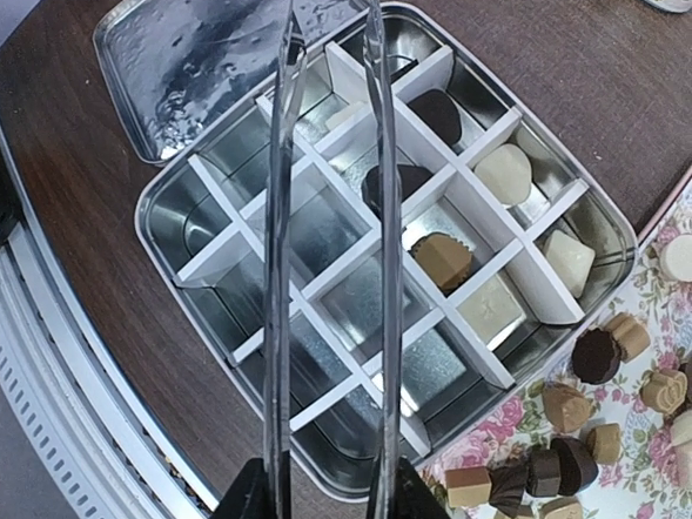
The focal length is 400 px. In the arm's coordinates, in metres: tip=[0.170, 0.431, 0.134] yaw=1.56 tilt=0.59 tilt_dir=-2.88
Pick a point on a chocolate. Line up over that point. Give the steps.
Chocolate: pixel (578, 466)
Spot straight below the gripper: (365, 396)
Offset right in the picture ≈ 0.110 m
Offset up in the picture ≈ -0.040 m
Picture right, in the arm's axes = (cos(yaw), sin(yaw)) = (cos(1.56), sin(1.56)) = (0.011, 1.000)
Picture up, in the arm's axes = (-sin(yaw), cos(yaw)) = (-1.000, 0.011)
Move = offset right × picture right + offset up × picture up = 0.110 × (0.011, 1.000) + (-0.040) × (-1.000, 0.011) = (0.041, 0.110) m
Target = tip + move = (0.170, 0.431) + (0.041, 0.110) = (0.211, 0.541) m
Length of the move = √(0.041² + 0.110²) = 0.117 m
Lined up already (within 0.02 m)? 0.117 ≥ 0.02, so no
